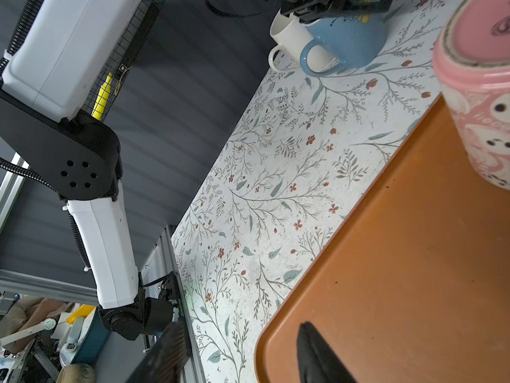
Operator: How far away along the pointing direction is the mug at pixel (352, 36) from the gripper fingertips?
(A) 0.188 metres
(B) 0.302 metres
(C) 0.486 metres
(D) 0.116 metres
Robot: B
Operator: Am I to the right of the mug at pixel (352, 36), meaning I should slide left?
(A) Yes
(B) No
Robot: B
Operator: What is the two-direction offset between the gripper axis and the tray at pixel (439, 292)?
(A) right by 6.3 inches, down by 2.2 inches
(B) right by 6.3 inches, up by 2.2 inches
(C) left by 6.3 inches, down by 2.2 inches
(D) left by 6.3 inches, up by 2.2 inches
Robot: A
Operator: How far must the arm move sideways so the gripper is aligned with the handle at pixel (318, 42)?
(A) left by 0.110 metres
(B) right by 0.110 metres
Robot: B
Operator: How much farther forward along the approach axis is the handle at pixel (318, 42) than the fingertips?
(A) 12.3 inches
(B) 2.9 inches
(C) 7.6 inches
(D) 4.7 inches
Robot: A
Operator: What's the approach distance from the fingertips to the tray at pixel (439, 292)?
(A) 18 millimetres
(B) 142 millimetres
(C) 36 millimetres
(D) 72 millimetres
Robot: D
